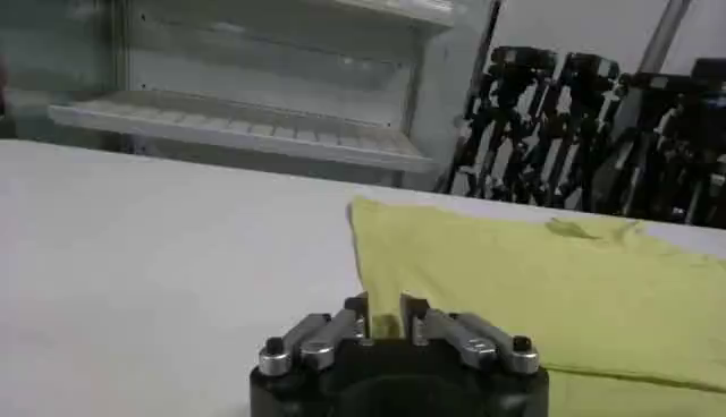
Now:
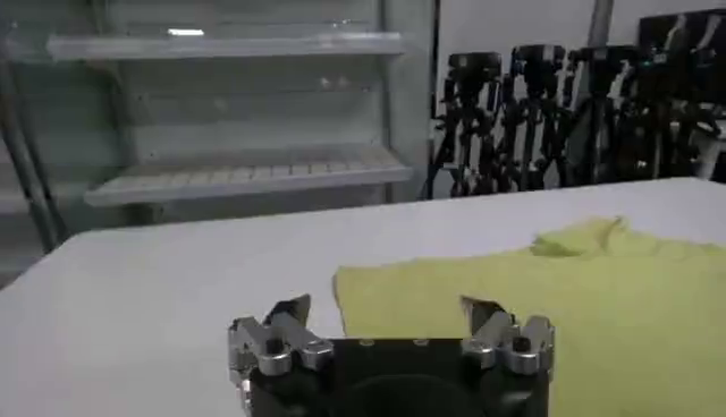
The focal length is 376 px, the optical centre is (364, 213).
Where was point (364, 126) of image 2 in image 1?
[385, 106]
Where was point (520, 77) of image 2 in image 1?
[566, 88]
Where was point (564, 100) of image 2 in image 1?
[603, 126]
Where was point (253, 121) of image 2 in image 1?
[265, 74]
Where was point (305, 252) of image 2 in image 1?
[293, 224]
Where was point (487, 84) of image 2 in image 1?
[532, 86]
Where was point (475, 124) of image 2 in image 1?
[508, 128]
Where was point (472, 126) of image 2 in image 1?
[504, 130]
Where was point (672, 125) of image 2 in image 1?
[713, 177]
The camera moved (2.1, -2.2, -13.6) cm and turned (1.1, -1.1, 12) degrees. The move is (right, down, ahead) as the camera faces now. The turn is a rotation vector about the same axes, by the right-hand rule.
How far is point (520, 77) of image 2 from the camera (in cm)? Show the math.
Same point in image 1: (566, 88)
Lens distortion: small
Corrected for the turn = (566, 88) rotated by (-1.1, 1.1, -12) degrees = (544, 55)
Parallax in x = 544 − 520 = 24 px
Pixels from centre = 544 − 364 = 180 px
Depth = (focal length × move right − pixels from centre × move ahead) / parallax = (376 × 2.1 − 180 × (-13.6)) / 24 = (789.6 − (-2448)) / 24 = 3237.6 / 24 = 134.9 cm
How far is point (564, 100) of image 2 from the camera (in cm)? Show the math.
Same point in image 1: (603, 126)
Lens distortion: small
Corrected for the turn = (603, 126) rotated by (-1.1, 1.1, -12) degrees = (589, 84)
Parallax in x = 589 − 564 = 25 px
Pixels from centre = 589 − 364 = 225 px
Depth = (focal length × move right − pixels from centre × move ahead) / parallax = (376 × 2.1 − 225 × (-13.6)) / 25 = (789.6 − (-3060)) / 25 = 3849.6 / 25 = 154.0 cm
